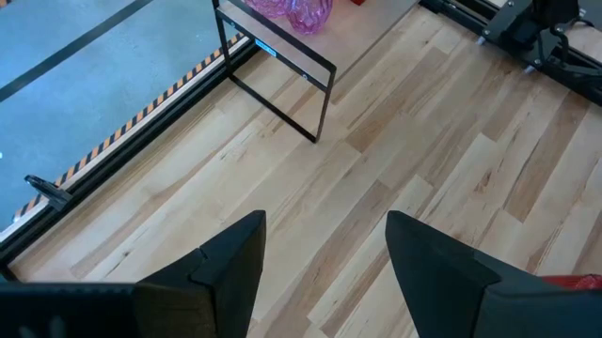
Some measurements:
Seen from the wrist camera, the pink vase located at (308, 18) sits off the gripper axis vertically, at 10.7 cm up.
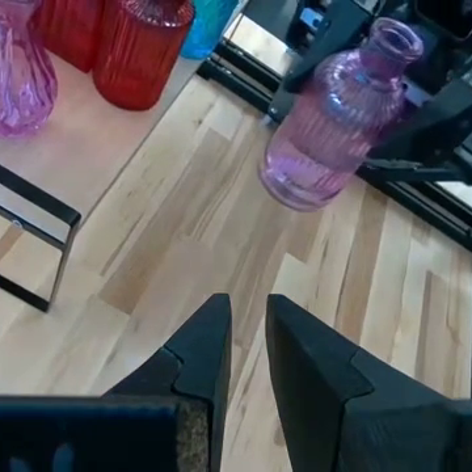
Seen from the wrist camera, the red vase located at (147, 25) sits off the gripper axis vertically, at 9.4 cm up.
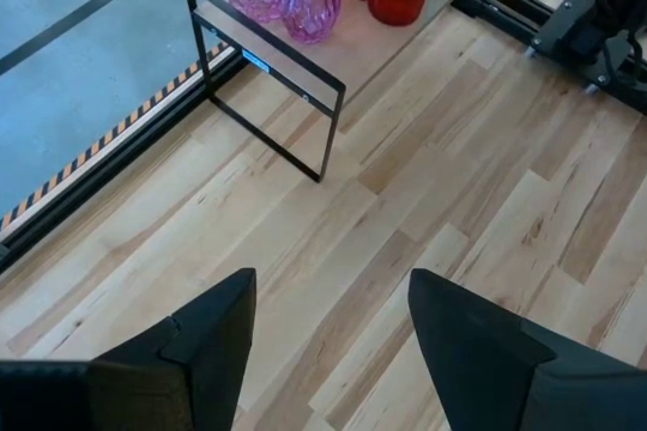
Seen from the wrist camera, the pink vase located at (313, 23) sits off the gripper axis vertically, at 10.7 cm up.
